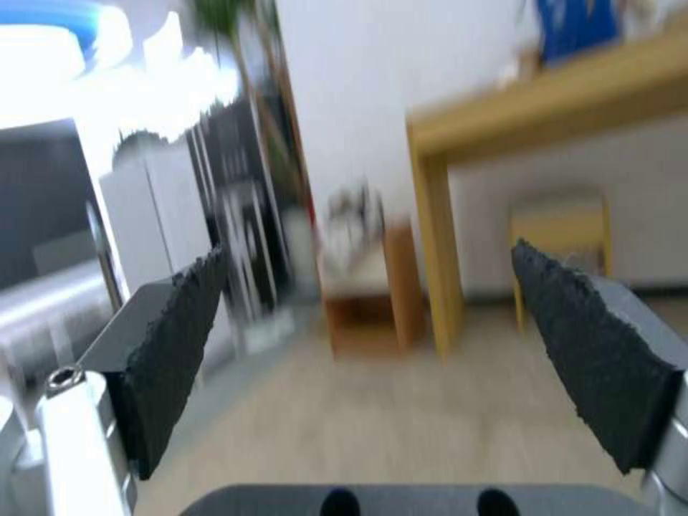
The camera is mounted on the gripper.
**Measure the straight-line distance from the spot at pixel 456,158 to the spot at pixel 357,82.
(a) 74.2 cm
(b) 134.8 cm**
(a)

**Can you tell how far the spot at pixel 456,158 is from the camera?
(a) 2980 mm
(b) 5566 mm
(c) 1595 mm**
(c)

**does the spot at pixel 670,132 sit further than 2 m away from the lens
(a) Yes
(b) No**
(b)

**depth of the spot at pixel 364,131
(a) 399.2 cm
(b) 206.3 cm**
(b)

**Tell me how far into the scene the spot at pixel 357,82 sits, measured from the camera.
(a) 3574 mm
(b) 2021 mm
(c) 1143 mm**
(b)

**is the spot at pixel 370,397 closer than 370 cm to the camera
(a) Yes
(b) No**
(a)

